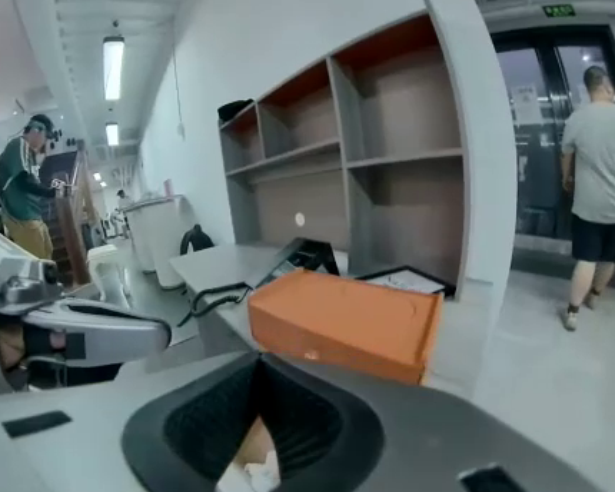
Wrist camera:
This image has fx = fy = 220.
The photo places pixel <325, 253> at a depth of 0.48 m.
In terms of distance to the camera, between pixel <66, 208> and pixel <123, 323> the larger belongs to pixel <66, 208>.
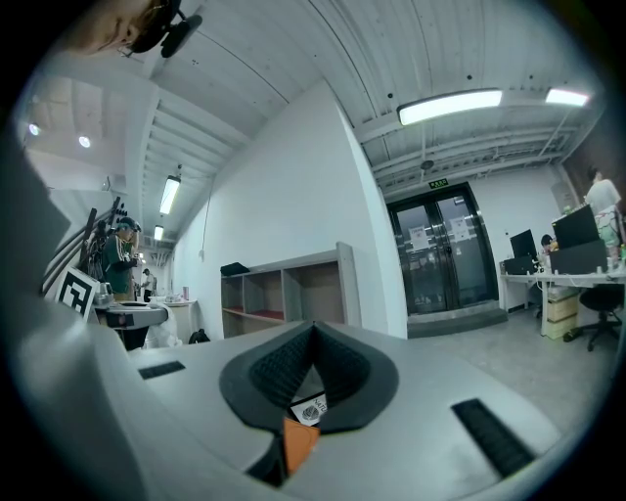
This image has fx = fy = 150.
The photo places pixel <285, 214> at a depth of 0.80 m.
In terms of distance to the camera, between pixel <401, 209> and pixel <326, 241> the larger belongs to pixel <401, 209>.
